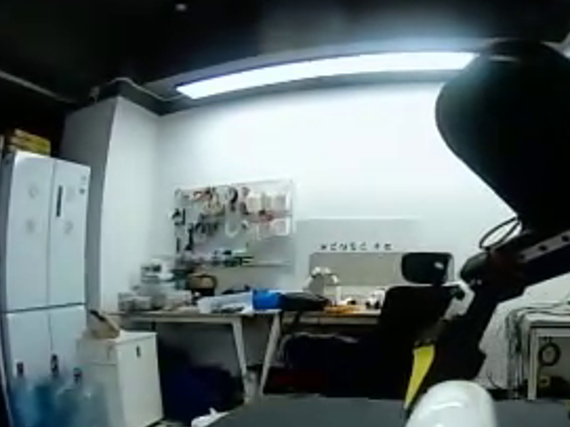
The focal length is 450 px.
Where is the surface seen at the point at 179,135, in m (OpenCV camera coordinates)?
(-1.020, -0.742, 4.071)

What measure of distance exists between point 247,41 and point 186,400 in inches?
104.65

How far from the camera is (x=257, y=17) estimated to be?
3.43 m

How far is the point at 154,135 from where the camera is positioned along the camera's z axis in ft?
13.65

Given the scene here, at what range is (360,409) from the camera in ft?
2.03

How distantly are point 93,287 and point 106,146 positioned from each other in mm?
1135

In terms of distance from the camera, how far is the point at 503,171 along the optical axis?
17.9 centimetres

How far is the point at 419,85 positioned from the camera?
3299mm

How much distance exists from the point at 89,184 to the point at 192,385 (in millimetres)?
1961

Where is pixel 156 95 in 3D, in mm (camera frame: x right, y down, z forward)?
(-1287, -1134, 4043)

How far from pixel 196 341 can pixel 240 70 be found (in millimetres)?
2066

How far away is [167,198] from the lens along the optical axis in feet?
13.08

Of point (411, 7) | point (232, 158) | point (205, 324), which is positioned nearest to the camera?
point (411, 7)

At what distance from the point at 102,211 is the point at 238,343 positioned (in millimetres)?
1661

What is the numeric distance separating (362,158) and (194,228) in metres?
1.52

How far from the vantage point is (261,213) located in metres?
3.56

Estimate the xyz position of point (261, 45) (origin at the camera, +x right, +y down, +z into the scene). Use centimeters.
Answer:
(-27.6, -132.4, 338.2)

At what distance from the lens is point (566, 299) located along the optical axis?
2488 millimetres

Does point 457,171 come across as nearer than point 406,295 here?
No

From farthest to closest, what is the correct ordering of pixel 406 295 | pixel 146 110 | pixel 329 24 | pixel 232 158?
pixel 146 110
pixel 232 158
pixel 329 24
pixel 406 295

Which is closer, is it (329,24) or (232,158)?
(329,24)

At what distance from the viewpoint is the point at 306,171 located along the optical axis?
3.49 m

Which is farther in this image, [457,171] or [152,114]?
[152,114]
